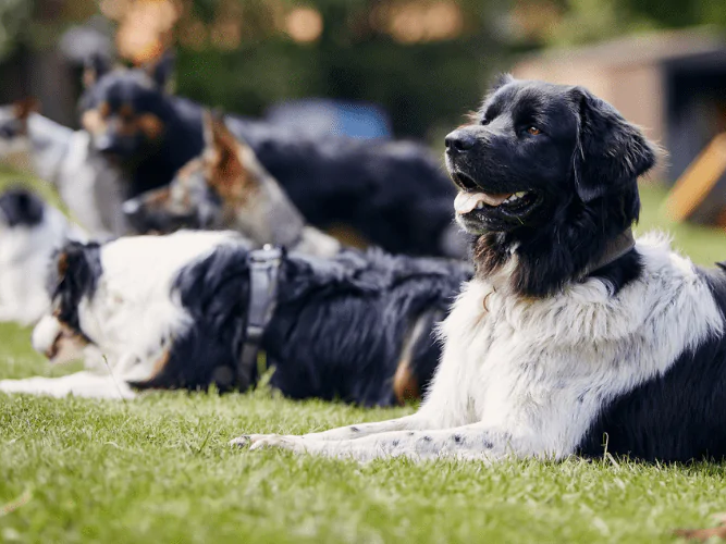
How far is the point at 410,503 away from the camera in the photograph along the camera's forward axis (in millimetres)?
2762

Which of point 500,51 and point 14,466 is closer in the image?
point 14,466

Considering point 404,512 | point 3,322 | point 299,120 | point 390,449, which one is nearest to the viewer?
point 404,512

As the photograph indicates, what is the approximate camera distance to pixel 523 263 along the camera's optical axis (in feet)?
11.7

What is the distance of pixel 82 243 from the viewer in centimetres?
527

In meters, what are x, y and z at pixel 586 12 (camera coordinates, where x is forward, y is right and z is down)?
(35.77, 8.22, -9.57)

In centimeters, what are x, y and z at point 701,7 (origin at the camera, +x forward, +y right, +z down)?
(3365, 1179, -924)

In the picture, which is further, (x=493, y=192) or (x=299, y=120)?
(x=299, y=120)

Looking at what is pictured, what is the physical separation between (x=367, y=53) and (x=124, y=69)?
75.1ft

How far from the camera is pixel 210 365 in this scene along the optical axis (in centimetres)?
489

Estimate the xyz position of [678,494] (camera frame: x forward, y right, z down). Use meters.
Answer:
(3.05, 0.99, 0.70)

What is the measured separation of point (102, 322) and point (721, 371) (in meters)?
3.07

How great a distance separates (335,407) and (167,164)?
4224mm

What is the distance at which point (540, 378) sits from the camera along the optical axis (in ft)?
11.4

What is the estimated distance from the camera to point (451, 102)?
31158 millimetres

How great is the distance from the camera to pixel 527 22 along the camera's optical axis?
124 ft

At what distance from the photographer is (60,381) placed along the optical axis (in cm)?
492

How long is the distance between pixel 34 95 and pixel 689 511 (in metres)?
23.9

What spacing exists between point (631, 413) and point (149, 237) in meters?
2.87

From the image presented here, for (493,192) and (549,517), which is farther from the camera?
(493,192)

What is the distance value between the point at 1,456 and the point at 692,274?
2485 millimetres

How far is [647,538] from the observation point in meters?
2.57

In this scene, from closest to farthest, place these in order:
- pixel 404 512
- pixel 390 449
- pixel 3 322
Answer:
pixel 404 512, pixel 390 449, pixel 3 322
